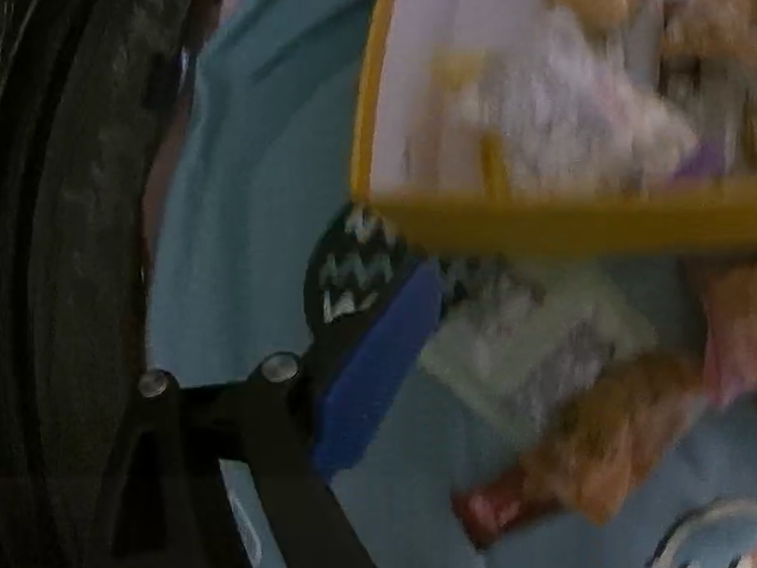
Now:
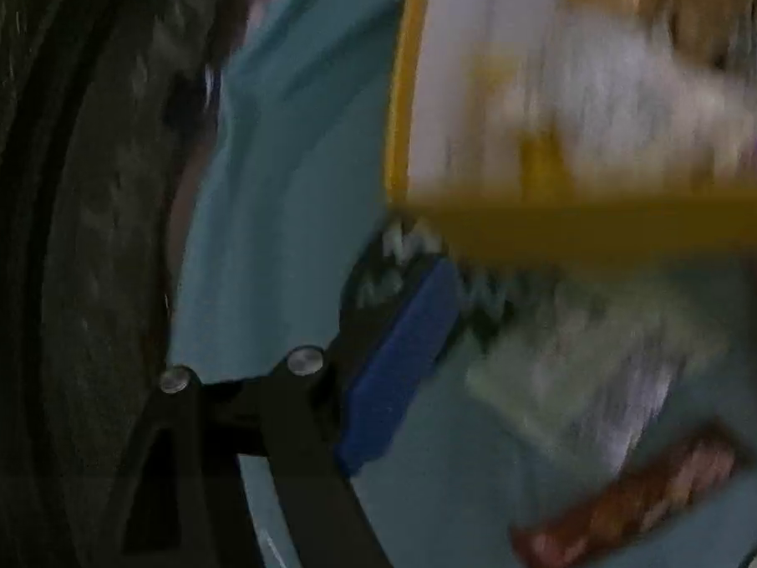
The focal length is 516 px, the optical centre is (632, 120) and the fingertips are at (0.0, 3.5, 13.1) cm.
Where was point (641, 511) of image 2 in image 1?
[572, 482]
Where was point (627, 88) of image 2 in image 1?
[567, 109]
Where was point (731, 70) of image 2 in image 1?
[673, 91]
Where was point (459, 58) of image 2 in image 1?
[422, 54]
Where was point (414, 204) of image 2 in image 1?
[376, 198]
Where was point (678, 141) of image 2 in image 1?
[615, 157]
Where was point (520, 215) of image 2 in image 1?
[473, 213]
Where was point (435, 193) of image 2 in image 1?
[396, 186]
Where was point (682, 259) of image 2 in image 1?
[617, 257]
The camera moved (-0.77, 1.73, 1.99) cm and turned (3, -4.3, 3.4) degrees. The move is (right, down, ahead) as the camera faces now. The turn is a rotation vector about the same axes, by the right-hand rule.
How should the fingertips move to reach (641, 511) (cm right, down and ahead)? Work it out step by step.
In image 1: (572, 482)
Lens distortion: too large to triangulate
Estimated depth ≈ 18.7 cm
Right of the camera ≈ 0.4 cm
Down from the camera ≈ 18.0 cm
From the fingertips = (right, down, depth) − fingertips = (0.4, 18.0, 18.7) − (0.0, 3.5, 13.1) = (0.4, 14.5, 5.6) cm
Between the fingers? no
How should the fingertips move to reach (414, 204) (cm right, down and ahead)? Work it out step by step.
In image 1: (376, 198)
Lens distortion: too large to triangulate
Estimated depth ≈ 13.8 cm
Right of the camera ≈ -6.3 cm
Down from the camera ≈ 2.4 cm
From the fingertips = (right, down, depth) − fingertips = (-6.3, 2.4, 13.8) − (0.0, 3.5, 13.1) = (-6.3, -1.1, 0.7) cm
Between the fingers? no
